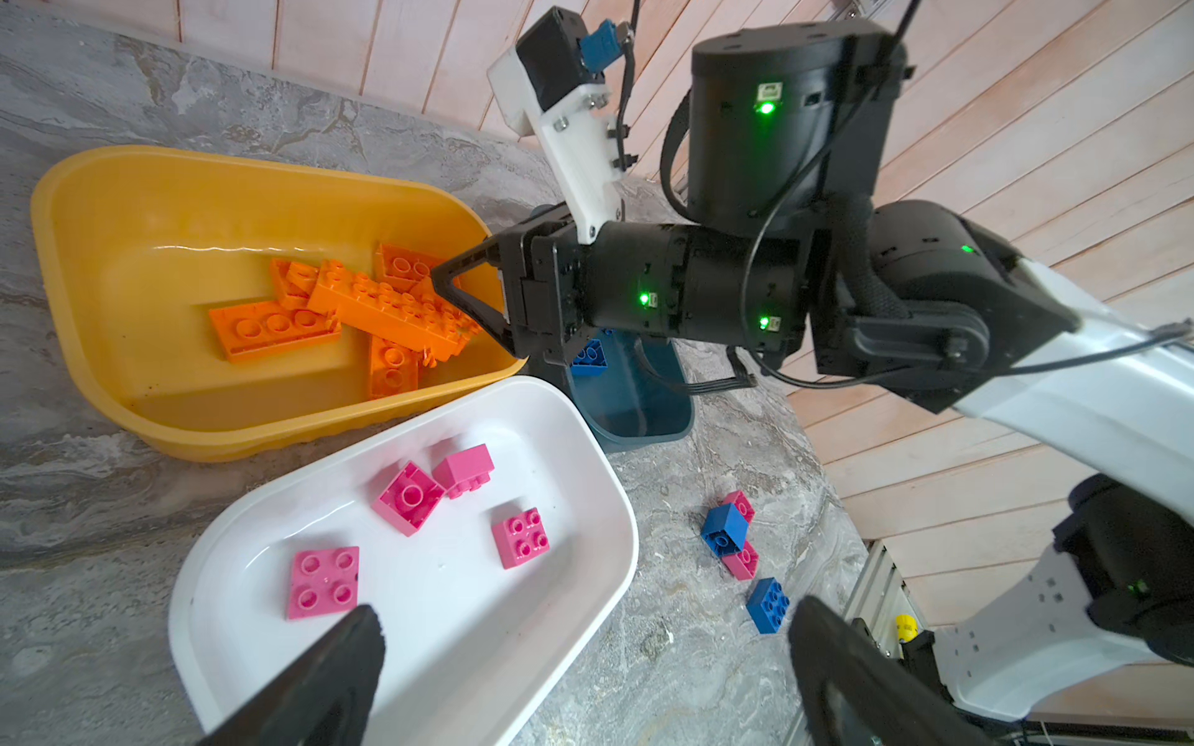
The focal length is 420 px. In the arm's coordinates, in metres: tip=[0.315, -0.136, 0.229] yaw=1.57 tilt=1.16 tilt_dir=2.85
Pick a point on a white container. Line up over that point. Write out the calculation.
White container: at (487, 630)
Going straight down, the gripper lands at: (368, 667)
Offset right in the image ~ 0.069 m
Offset up in the image ~ 0.021 m
Image right, in the arm's axes = (cos(yaw), sin(yaw)) = (cos(1.57), sin(1.57)) = (0.001, 1.000)
Image up, in the arm's axes = (-sin(yaw), cos(yaw)) = (-1.000, 0.001)
Move = offset right * image right + offset up * image up = 0.069 * (0.001, 1.000) + 0.021 * (-1.000, 0.001) = (-0.021, 0.069) m
Goal = tip + move = (0.315, -0.136) + (-0.021, 0.069) = (0.294, -0.067) m
Length of the move = sqrt((-0.021)**2 + 0.069**2) = 0.072 m
Lined up to begin with (within 0.02 m)? 0.072 >= 0.02, so no
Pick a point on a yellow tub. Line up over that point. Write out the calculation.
Yellow tub: at (159, 229)
Going straight down, the gripper lands at: (368, 667)
Offset right in the image ~ -0.182 m
Offset up in the image ~ 0.207 m
Image right, in the arm's axes = (cos(yaw), sin(yaw)) = (cos(1.57), sin(1.57)) = (0.001, 1.000)
Image up, in the arm's axes = (-sin(yaw), cos(yaw)) = (-1.000, 0.001)
Move = offset right * image right + offset up * image up = -0.182 * (0.001, 1.000) + 0.207 * (-1.000, 0.001) = (-0.207, -0.182) m
Goal = tip + move = (0.315, -0.136) + (-0.207, -0.182) = (0.108, -0.318) m
Length of the move = sqrt((-0.207)**2 + (-0.182)**2) = 0.276 m
Lined up to begin with (within 0.02 m)? 0.276 >= 0.02, so no
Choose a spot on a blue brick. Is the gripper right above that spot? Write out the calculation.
Blue brick: at (768, 602)
Going straight down, the gripper lands at: (368, 667)
Offset right in the image ~ 0.384 m
Offset up in the image ~ 0.062 m
Image right, in the arm's axes = (cos(yaw), sin(yaw)) = (cos(1.57), sin(1.57)) = (0.001, 1.000)
Image up, in the arm's axes = (-sin(yaw), cos(yaw)) = (-1.000, 0.001)
Move = offset right * image right + offset up * image up = 0.384 * (0.001, 1.000) + 0.062 * (-1.000, 0.001) = (-0.062, 0.384) m
Goal = tip + move = (0.315, -0.136) + (-0.062, 0.384) = (0.253, 0.248) m
Length of the move = sqrt((-0.062)**2 + 0.384**2) = 0.389 m
Lined up (within 0.02 m)? 0.389 >= 0.02, so no
